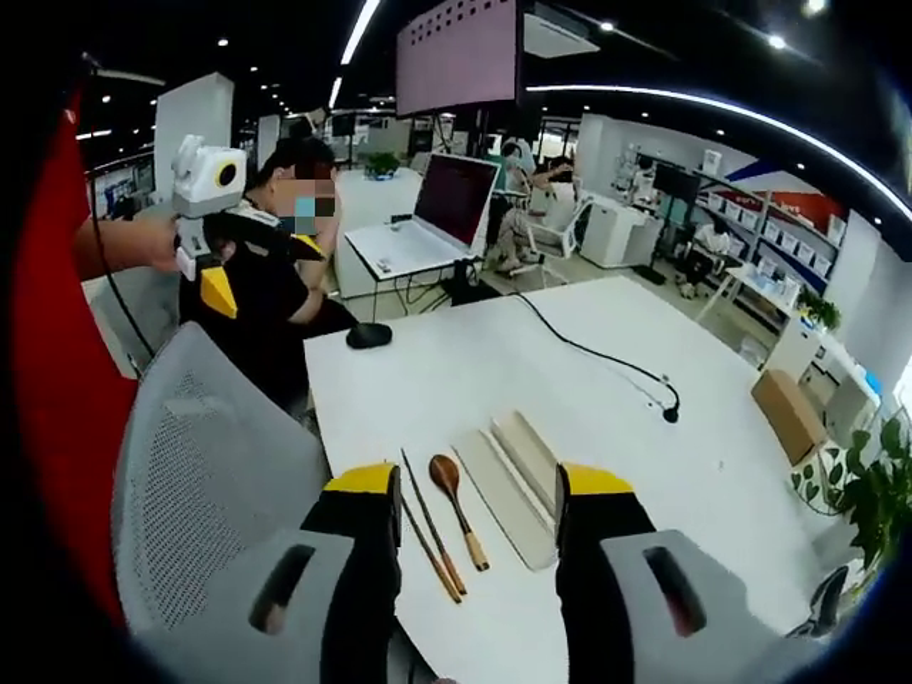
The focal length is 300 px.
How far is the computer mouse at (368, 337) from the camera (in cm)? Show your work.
True size ≈ 9.5 cm
Opposite edges: (346, 337), (391, 337)
Apparent size = 391 - 346 = 45 px
Depth = focal length · true size / apparent size = 300 · 9.5 / 45 = 63.3 cm
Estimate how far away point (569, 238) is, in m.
2.37
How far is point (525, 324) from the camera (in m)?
0.74
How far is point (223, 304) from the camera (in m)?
0.17
